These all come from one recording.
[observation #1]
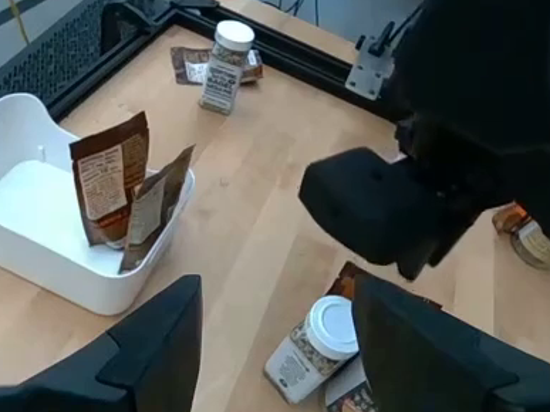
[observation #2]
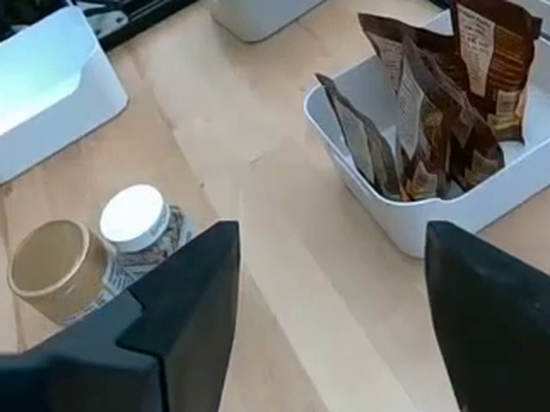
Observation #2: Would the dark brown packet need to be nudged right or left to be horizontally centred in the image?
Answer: Left.
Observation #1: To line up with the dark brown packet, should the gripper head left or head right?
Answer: Left.
